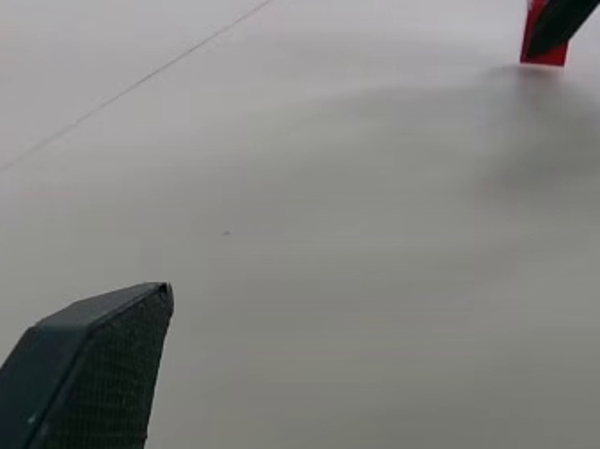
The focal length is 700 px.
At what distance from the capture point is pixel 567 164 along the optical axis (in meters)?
0.379

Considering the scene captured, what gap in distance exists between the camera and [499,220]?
1.082 ft

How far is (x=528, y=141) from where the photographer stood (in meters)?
0.405

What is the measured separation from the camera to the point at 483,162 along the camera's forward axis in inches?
15.05

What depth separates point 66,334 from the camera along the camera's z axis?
0.076m

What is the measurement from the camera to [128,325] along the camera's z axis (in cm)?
8.6

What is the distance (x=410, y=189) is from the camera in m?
0.359
